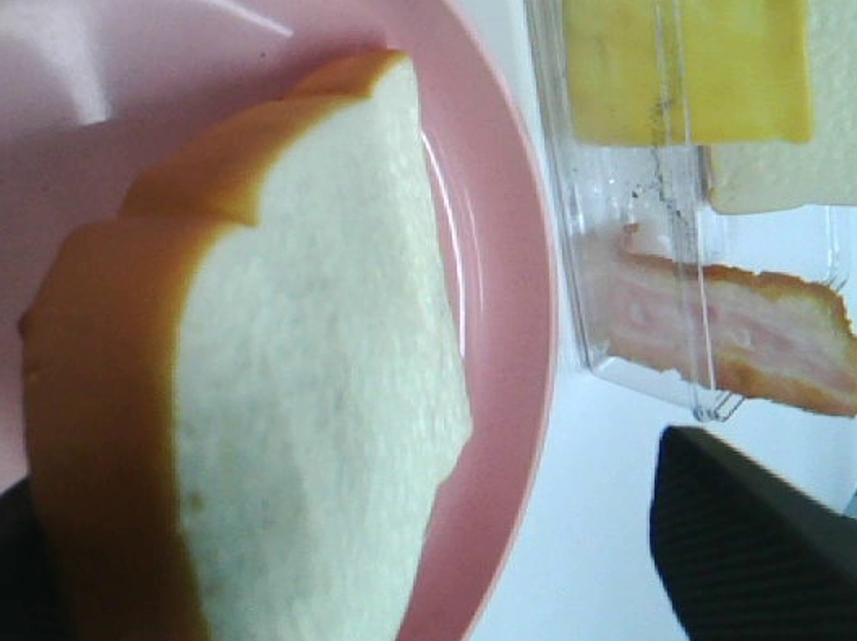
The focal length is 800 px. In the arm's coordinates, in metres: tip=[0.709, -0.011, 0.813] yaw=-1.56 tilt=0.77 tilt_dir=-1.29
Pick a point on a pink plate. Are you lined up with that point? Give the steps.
Pink plate: pixel (47, 59)
Going straight down, the gripper lands at: (143, 377)
Error right in the image ≈ -0.018 m
Error up in the image ≈ 0.064 m
Image right, in the arm's axes = (cos(yaw), sin(yaw)) = (cos(-1.56), sin(-1.56)) = (0.011, -1.000)
Image up, in the arm's axes = (-sin(yaw), cos(yaw)) = (1.000, 0.011)
Move = error right * image right + error up * image up = -0.018 * (0.011, -1.000) + 0.064 * (1.000, 0.011) = (0.064, 0.019) m
Goal = tip + move = (0.709, -0.011) + (0.064, 0.019) = (0.773, 0.008) m
Distance to move = sqrt(0.064^2 + 0.019^2) = 0.067 m
Lined up (within 0.02 m)? 0.067 >= 0.02, so no
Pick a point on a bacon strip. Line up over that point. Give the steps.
Bacon strip: pixel (784, 345)
Going straight down, the gripper lands at: (143, 377)
Error right in the image ≈ 0.162 m
Error up in the image ≈ -0.005 m, ignoring height (the point only appears above the landing spot because of the viewpoint)
Image right, in the arm's axes = (cos(yaw), sin(yaw)) = (cos(-1.56), sin(-1.56)) = (0.011, -1.000)
Image up, in the arm's axes = (-sin(yaw), cos(yaw)) = (1.000, 0.011)
Move = error right * image right + error up * image up = 0.162 * (0.011, -1.000) + (-0.005) * (1.000, 0.011) = (-0.003, -0.162) m
Goal = tip + move = (0.709, -0.011) + (-0.003, -0.162) = (0.706, -0.173) m
Distance to move = sqrt((-0.003)^2 + (-0.162)^2) = 0.162 m
Lined up already (within 0.02 m)? 0.162 >= 0.02, so no
